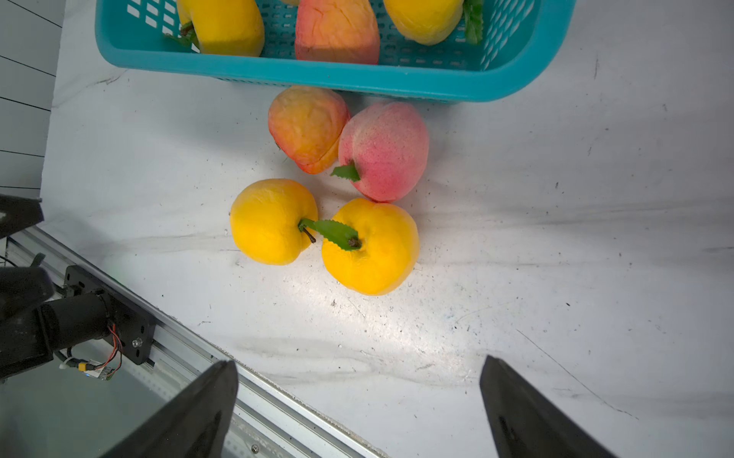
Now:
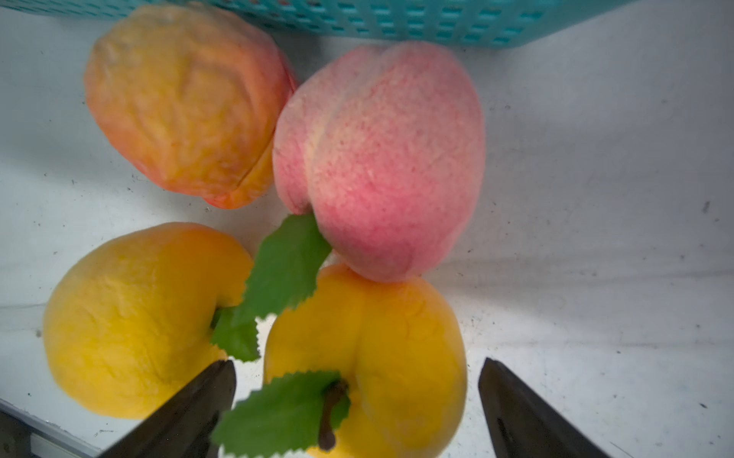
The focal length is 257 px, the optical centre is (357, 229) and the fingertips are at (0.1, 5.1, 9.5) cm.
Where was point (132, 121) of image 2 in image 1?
[289, 125]
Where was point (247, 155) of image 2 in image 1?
[327, 144]
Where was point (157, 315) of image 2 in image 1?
[284, 205]
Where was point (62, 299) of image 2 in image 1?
[245, 195]
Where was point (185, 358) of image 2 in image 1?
[290, 229]
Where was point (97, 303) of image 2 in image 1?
[261, 196]
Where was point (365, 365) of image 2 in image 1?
[370, 228]
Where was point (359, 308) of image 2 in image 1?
[368, 206]
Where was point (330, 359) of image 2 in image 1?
[355, 226]
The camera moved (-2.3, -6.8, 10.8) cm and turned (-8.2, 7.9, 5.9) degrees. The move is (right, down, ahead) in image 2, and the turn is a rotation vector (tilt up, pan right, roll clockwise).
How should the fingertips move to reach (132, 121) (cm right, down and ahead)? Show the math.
Match in image 1: (289, 125)
Lens distortion: small
Corrected for the turn = (289, 125) rotated by (8.2, -7.9, -5.9) degrees = (229, 83)
Shift in x = 229 - 132 = 97 px
Pixels from centre = 229 - 357 = -128 px
Depth = (focal length * move right - pixels from centre * move ahead) / shift = (257 * (-2.3) - (-128) * 10.8) / 97 = (-591.1 - (-1382.4)) / 97 = 791.3 / 97 = 8.2 cm
Right of the camera ≈ -7.2 cm
Down from the camera ≈ -3.2 cm
From the fingertips = (right, down, depth) - fingertips = (-7.2, -3.2, 8.2) - (0.1, 5.1, 9.5) = (-7.3, -8.3, -1.3) cm
Between the fingers? no
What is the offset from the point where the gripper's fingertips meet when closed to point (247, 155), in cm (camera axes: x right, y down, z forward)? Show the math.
Match in image 1: (327, 144)
Lens distortion: small, but non-square pixels can throw off triangulation
Depth ≈ 9.9 cm
Right of the camera ≈ -4.3 cm
Down from the camera ≈ -2.7 cm
From the fingertips = (right, down, depth) - fingertips = (-4.3, -2.7, 9.9) - (0.1, 5.1, 9.5) = (-4.4, -7.8, 0.4) cm
Between the fingers? no
